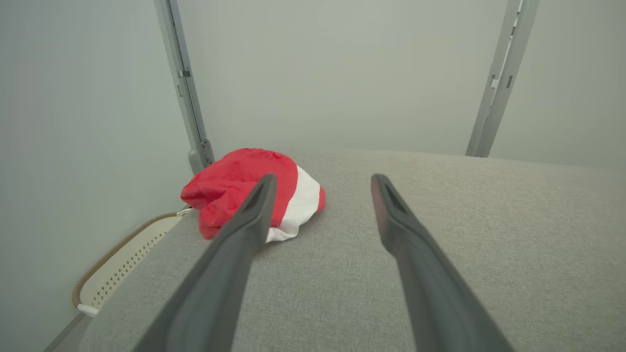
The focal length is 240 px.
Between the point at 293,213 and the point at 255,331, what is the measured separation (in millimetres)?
126

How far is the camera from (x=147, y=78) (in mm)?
615

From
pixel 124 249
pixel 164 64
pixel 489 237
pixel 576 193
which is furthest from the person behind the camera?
pixel 164 64

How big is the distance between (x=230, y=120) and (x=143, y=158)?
0.336 metres

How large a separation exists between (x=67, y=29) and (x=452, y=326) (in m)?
0.685

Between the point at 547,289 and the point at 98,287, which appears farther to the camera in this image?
the point at 98,287

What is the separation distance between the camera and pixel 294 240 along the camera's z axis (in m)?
0.294

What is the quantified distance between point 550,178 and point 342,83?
557 millimetres

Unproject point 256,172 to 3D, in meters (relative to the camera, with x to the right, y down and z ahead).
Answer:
(-0.088, 0.006, 0.381)

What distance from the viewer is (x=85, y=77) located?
1.525 ft

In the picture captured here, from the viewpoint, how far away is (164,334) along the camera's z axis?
0.157 feet

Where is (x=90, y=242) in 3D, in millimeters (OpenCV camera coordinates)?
(-483, 161, 500)

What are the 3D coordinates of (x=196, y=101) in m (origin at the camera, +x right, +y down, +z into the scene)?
(-0.422, -0.245, 0.870)

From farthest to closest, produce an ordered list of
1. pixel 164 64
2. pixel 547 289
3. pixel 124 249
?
1. pixel 164 64
2. pixel 124 249
3. pixel 547 289

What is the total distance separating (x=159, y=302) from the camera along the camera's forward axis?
23.6 centimetres

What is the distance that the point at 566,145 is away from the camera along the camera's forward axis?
698 millimetres

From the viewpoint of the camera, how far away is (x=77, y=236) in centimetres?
47.2

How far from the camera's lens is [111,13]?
50.0cm

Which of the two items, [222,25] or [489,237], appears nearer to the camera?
[489,237]

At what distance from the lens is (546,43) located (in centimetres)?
59.9

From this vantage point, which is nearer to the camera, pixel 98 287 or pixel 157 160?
pixel 98 287

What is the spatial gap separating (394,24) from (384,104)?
0.725ft

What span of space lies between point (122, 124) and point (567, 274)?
0.816 m
